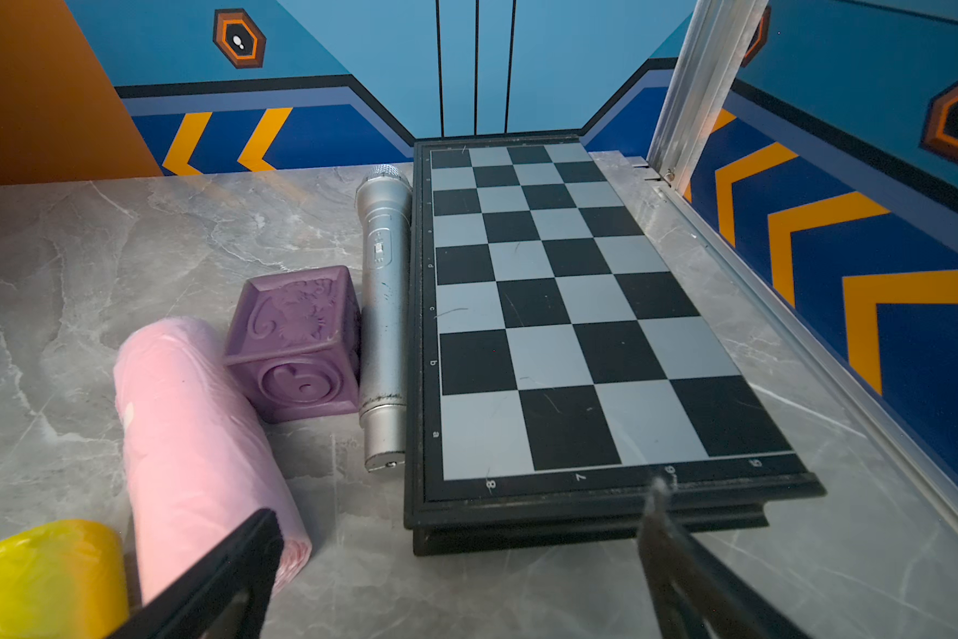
Question: If a crop mistakenly cut the pink roll near (203,475) out of the photo, which half was kept, left or right?
Answer: Right

Question: If a robot cleared objects in order of distance from the camera, farthest first, would the grey microphone be cleared before the yellow roll near (33,595)?
Answer: Yes

Question: If a sheet were pulled sideways across the picture so it covered the grey microphone before the pink roll near (203,475), which side would it come from, right or left?
Answer: Right

Question: With the camera turned upside down around its lens axis, which side of the purple cube near (290,350) would the yellow roll near (33,595) be on, right or left?
Answer: Right

Question: Suppose one were moved onto the camera's line of sight to the other, both keeping their distances. Which of the pink roll near (203,475) or the grey microphone would do the blocking?
Answer: The pink roll

Question: Going by the picture, should the purple cube near (290,350) be shifted left or right to make it more off-centre?
Answer: Left

